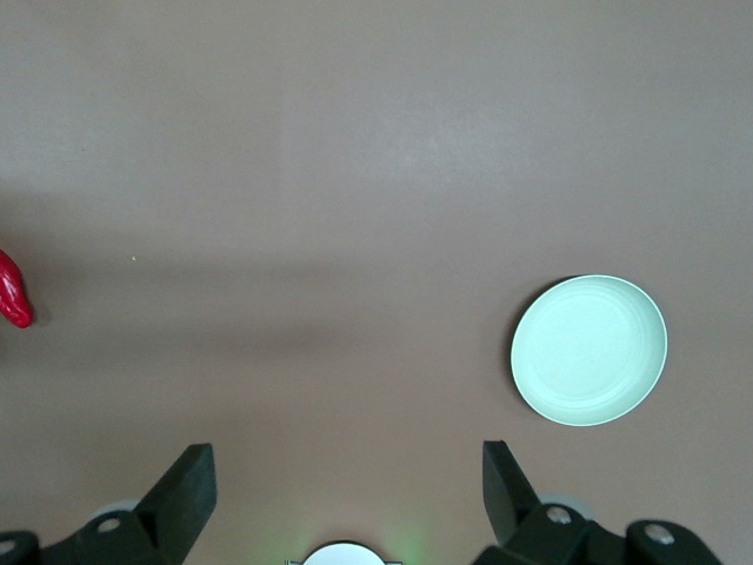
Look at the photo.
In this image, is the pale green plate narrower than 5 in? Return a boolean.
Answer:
false
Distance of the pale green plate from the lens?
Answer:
~25.7 in
